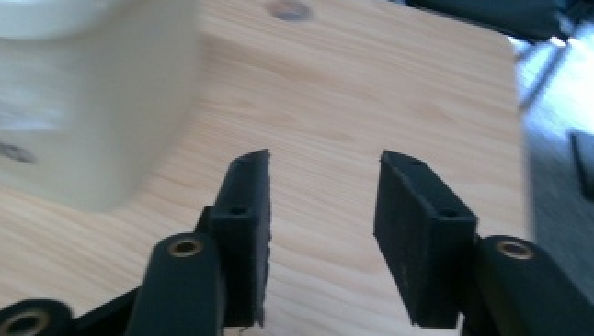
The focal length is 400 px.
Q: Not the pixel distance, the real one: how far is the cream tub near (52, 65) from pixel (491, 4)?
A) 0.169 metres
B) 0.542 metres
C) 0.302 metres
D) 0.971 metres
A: D
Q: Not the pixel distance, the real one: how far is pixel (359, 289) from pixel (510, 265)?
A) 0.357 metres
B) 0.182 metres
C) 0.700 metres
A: B
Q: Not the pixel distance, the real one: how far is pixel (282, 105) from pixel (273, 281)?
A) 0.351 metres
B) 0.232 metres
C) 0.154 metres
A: C
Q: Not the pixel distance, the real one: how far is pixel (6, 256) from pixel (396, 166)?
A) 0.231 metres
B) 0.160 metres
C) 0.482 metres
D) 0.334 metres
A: A
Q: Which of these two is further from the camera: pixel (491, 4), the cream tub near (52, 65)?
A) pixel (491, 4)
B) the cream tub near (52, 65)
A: A
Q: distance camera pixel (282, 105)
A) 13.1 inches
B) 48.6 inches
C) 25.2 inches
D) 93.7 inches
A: A
